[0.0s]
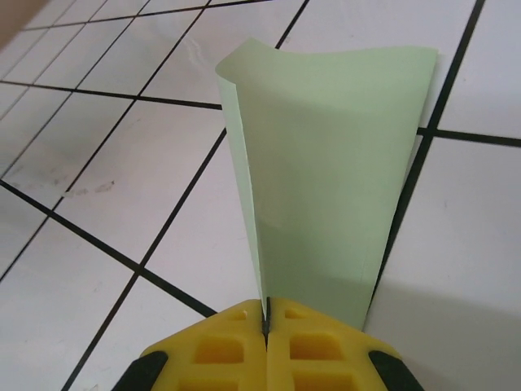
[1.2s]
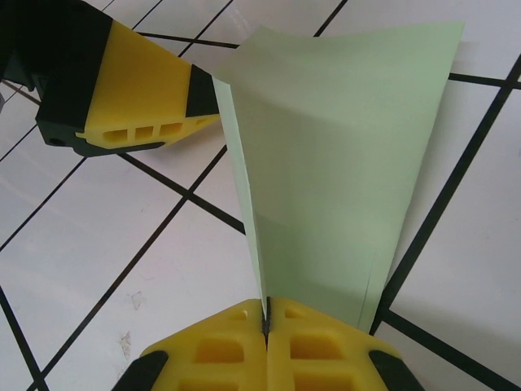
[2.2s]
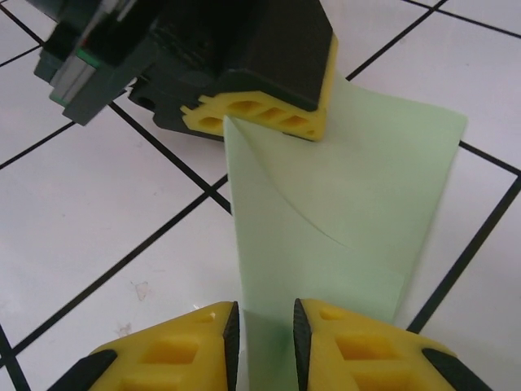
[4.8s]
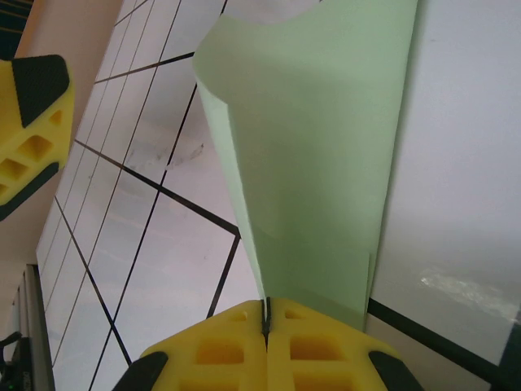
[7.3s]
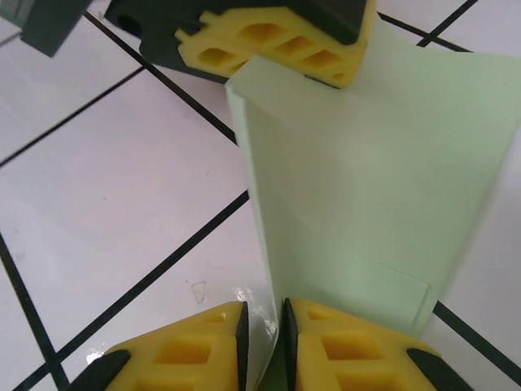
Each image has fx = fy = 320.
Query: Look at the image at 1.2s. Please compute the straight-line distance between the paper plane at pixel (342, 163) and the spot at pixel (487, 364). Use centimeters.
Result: 7.7 cm
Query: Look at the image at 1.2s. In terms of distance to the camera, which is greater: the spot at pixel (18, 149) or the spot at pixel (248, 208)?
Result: The spot at pixel (18, 149)
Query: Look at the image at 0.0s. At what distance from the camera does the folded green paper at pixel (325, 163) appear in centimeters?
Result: 13.4 cm
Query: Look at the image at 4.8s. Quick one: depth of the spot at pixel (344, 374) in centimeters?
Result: 5.6 cm
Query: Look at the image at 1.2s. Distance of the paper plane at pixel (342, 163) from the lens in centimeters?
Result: 12.7 cm
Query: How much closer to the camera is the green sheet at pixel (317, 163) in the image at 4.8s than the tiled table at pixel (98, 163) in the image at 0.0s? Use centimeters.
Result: 11.0 cm
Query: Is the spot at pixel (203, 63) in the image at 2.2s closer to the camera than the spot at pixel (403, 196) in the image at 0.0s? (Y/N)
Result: Y
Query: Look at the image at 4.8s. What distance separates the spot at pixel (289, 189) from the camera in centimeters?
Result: 10.9 cm
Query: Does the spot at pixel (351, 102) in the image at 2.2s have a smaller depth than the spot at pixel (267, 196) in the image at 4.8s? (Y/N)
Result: N
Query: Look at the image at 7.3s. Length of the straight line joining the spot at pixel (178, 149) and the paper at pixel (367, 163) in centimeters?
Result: 7.8 cm
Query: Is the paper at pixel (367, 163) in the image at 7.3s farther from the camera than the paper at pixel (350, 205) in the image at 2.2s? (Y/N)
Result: N
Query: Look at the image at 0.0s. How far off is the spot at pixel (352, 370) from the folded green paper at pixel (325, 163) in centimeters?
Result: 9.0 cm
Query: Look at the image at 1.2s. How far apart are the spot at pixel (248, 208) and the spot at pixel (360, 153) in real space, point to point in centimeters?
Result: 5.0 cm
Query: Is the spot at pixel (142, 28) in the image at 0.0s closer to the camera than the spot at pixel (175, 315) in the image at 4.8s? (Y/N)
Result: N
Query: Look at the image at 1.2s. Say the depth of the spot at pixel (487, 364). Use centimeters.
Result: 8.3 cm
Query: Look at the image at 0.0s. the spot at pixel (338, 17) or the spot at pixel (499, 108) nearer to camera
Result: The spot at pixel (499, 108)
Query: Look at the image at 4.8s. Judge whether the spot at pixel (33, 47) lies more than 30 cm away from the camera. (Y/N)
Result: Y
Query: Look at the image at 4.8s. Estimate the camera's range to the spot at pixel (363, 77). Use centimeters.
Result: 10.0 cm
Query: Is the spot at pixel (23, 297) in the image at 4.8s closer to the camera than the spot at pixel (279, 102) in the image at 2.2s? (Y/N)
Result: N
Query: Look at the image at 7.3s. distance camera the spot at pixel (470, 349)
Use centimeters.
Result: 8.9 cm
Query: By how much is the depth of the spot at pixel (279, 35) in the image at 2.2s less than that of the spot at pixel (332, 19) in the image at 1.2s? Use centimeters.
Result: 9.0 cm
